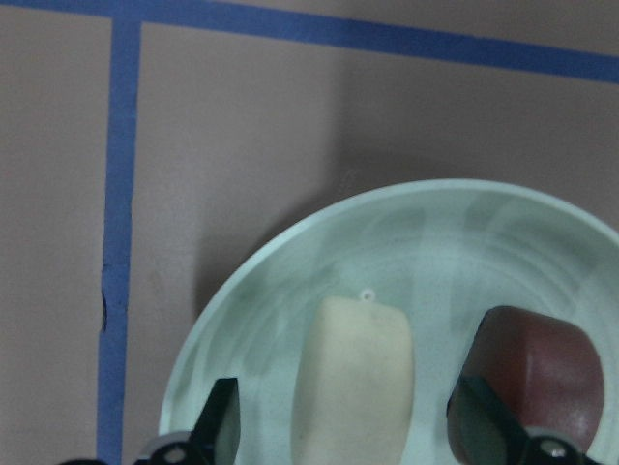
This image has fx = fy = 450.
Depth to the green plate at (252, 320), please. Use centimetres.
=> Around 16.5 cm
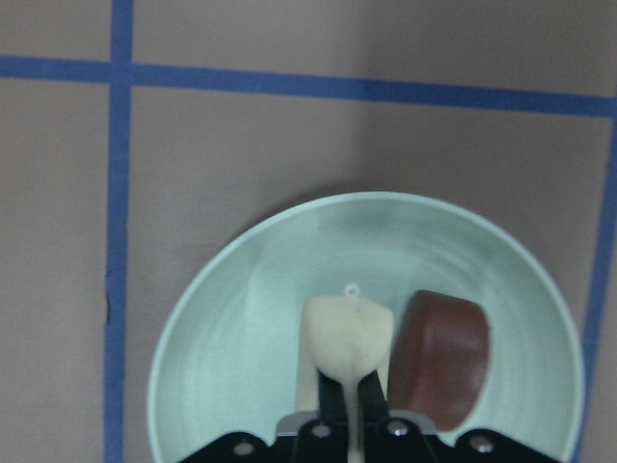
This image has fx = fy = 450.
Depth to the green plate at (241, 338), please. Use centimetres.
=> Around 21.6 cm
